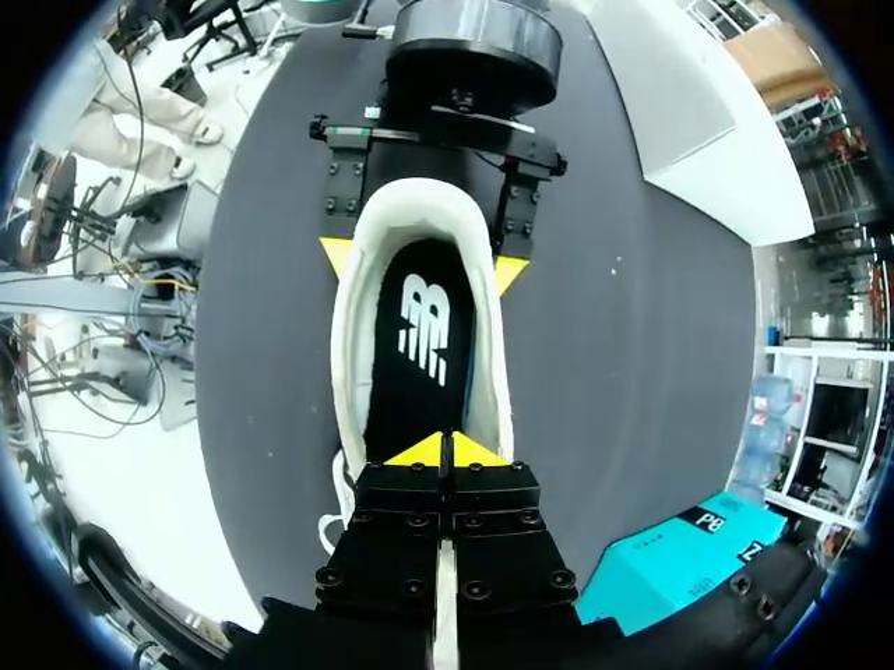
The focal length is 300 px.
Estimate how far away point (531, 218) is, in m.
0.162
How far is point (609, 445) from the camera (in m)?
0.226
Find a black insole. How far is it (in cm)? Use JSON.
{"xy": [426, 306], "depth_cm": 16.5}
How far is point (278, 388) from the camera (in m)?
0.189
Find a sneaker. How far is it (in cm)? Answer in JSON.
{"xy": [416, 355], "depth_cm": 16.7}
